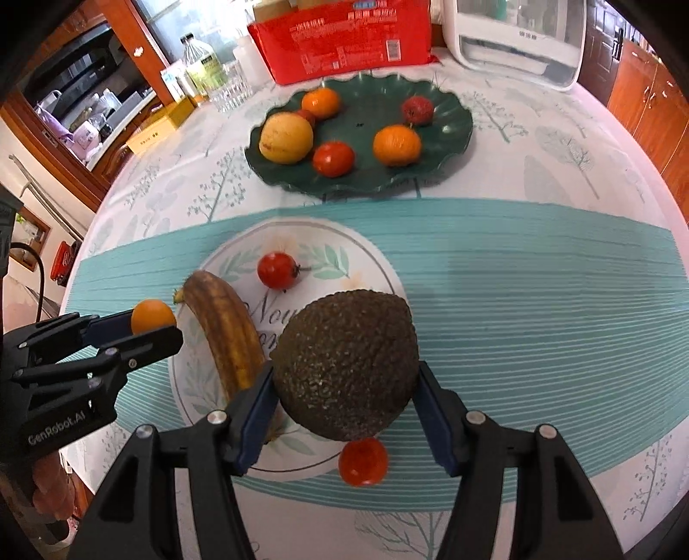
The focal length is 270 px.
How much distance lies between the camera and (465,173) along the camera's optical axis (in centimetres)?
20.1

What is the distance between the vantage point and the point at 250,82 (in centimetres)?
41.4

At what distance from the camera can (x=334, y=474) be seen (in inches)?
5.42

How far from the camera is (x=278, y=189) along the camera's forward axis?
235mm

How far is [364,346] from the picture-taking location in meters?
0.089

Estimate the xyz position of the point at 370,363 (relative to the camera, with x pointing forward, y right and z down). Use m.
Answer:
(0.088, 0.009, 0.023)

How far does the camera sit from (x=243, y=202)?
24.0 cm

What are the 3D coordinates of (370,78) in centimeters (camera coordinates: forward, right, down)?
(26.2, 3.3, -29.3)

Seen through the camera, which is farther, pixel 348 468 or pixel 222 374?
pixel 222 374

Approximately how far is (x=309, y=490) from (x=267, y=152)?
275 millimetres

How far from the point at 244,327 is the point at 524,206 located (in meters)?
0.238

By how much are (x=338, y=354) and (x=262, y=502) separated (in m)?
0.144

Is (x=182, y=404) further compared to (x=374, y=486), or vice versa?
(x=182, y=404)

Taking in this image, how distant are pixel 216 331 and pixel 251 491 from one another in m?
0.118

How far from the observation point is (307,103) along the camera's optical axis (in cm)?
24.2

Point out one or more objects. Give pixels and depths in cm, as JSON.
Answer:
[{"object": "tablecloth", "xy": [517, 267], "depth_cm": 16.2}]

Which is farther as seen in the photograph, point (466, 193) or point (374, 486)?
point (466, 193)

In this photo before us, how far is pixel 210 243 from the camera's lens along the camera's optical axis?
0.750 feet
